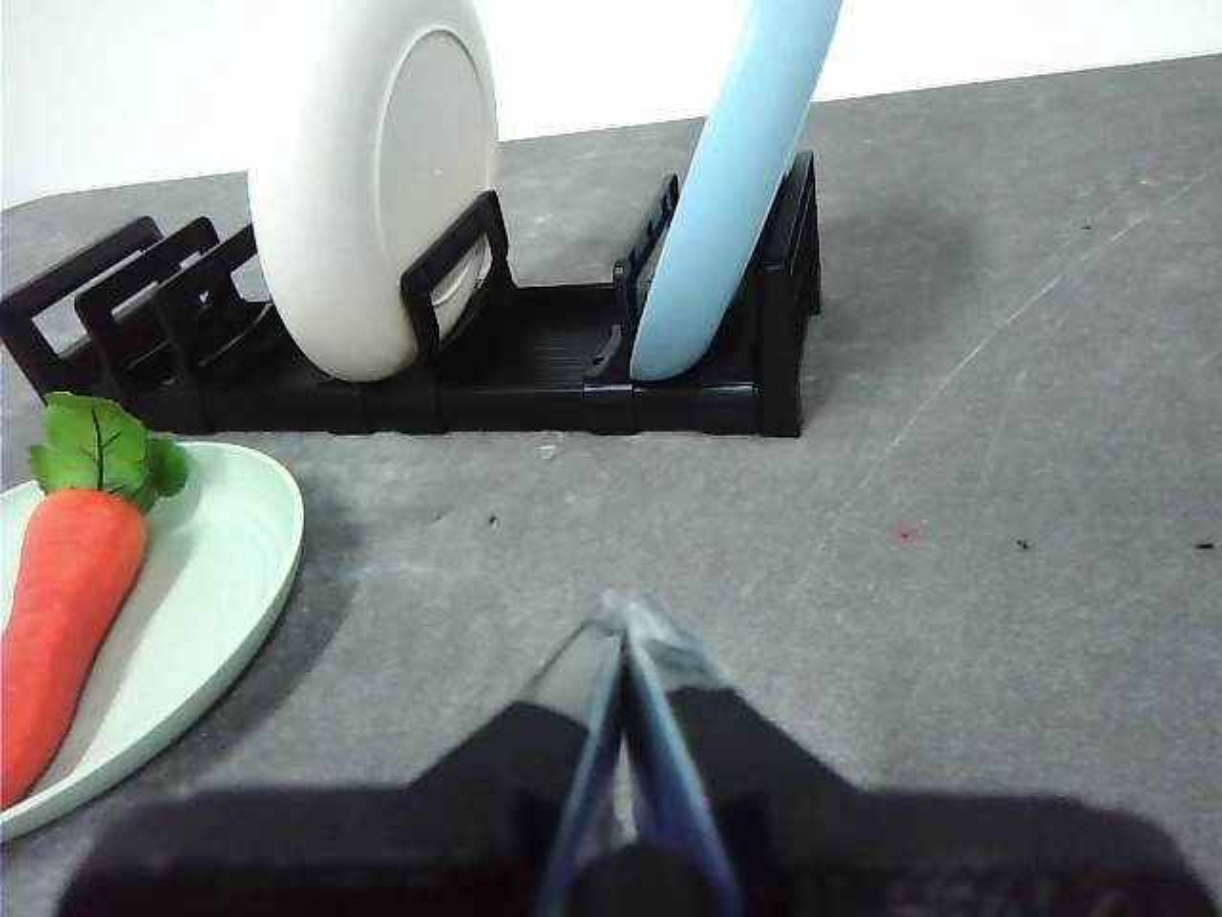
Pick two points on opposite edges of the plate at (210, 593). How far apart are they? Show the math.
Real size ~ 14.3 cm
Opposite edges: (101, 791), (266, 457)
Size in the image = sqrt((266 - 101)**2 + (791 - 457)**2) = 373 px
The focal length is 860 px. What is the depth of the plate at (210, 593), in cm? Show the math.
Distance from the camera = focal length * real size / size in the image = 860 * 14.3 / 373 = 33.0 cm
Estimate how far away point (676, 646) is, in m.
0.11
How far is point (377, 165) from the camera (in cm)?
34.1
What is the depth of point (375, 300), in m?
0.37
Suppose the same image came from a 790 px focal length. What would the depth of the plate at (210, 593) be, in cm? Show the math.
Distance from the camera = focal length * real size / size in the image = 790 * 14.3 / 373 = 30.3 cm
